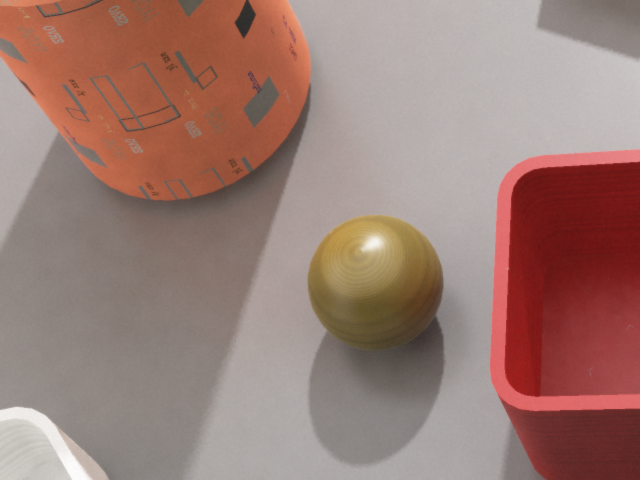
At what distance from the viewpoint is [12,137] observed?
616 mm

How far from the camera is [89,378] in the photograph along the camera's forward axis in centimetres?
56.5

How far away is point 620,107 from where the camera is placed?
21.93 inches

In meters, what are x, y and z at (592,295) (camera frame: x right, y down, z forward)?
(0.079, 0.016, 0.528)

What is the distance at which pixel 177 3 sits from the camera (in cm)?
50.2

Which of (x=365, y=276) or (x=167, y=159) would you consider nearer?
(x=365, y=276)

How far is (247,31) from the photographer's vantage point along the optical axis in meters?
0.535

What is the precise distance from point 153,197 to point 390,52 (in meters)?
0.090

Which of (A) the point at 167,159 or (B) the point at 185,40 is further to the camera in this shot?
(A) the point at 167,159

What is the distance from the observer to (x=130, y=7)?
49.3 centimetres

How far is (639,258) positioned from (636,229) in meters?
0.015

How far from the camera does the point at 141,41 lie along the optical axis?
50.5 cm

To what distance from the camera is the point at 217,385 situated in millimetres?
551

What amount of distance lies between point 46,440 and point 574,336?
0.158 metres

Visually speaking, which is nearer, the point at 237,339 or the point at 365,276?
the point at 365,276

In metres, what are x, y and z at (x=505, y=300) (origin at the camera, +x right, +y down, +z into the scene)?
(0.049, 0.016, 0.474)

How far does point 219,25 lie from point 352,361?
0.108m

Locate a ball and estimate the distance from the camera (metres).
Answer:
(375, 282), 0.510 metres
